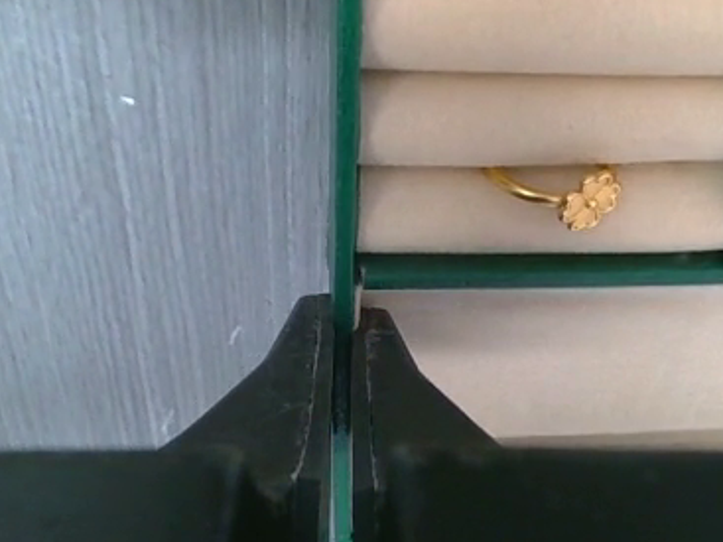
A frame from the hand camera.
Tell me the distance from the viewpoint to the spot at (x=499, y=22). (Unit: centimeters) Roughly 11.5 cm from the viewpoint.
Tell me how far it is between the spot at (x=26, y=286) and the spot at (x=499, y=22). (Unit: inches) Close to 7.7 in.
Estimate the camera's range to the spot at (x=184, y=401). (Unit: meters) 0.296 m from the camera.
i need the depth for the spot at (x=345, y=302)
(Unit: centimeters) 12.8 cm from the camera.
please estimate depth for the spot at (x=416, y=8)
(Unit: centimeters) That's 11.2 cm.
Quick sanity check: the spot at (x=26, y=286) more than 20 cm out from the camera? yep
